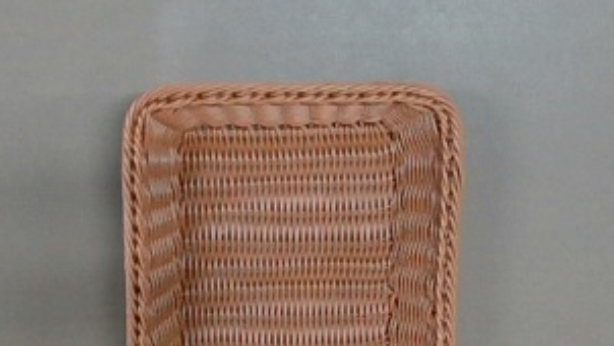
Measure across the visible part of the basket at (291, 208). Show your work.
Actual size: about 24.0 cm
Edges: (128, 308), (451, 304)
Apparent size = sqrt((451 - 128)^2 + (308 - 304)^2) = 323 px
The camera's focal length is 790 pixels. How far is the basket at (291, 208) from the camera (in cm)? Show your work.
Distance from the camera = focal length * actual size / apparent size = 790 * 24.0 / 323 = 58.7 cm
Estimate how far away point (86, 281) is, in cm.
63.1
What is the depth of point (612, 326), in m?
0.648
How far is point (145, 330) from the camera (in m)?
0.591
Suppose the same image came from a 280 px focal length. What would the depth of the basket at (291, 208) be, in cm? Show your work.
Distance from the camera = focal length * actual size / apparent size = 280 * 24.0 / 323 = 20.8 cm
